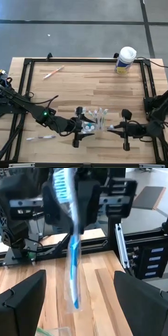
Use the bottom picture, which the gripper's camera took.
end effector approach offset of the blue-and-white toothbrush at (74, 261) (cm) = 6.8
